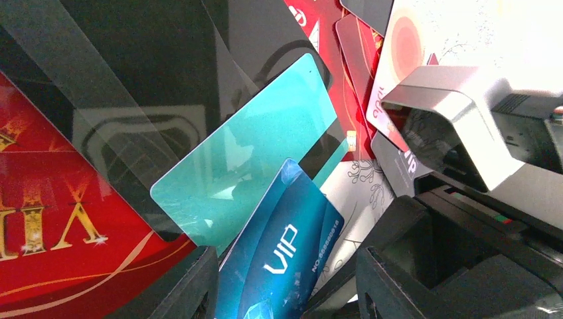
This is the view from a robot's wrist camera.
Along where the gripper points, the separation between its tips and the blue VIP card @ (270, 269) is 0.5 inches.
